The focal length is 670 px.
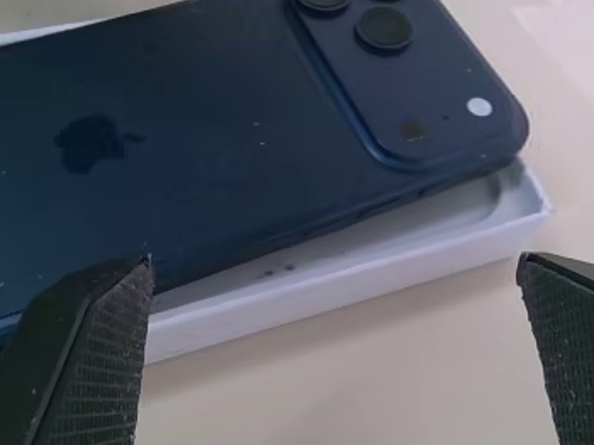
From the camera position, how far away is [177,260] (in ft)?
0.511

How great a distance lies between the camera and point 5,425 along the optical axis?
0.196 feet

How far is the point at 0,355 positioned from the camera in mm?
68

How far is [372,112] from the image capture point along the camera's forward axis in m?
0.183

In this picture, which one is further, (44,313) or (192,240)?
(192,240)

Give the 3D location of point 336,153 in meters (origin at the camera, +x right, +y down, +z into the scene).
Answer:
(0.010, -0.018, 0.178)

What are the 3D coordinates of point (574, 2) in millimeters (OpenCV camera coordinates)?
(113, -90, 277)

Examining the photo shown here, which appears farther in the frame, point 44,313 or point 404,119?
point 404,119

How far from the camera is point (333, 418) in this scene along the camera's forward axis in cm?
16.1

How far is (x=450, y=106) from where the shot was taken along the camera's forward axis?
18.8 cm

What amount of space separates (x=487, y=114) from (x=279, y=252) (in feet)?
0.229

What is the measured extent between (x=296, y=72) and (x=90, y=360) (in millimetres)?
136

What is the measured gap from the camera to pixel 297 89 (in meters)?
0.189

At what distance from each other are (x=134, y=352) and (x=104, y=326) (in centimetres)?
1.5

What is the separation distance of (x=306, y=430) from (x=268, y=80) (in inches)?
3.74

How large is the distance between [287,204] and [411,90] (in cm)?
5.2

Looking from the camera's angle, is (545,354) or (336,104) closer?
(545,354)

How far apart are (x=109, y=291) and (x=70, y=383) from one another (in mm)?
17

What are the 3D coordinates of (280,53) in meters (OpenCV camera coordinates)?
(-0.005, -0.049, 0.195)

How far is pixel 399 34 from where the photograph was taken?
7.75 inches

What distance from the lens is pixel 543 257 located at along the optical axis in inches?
3.88
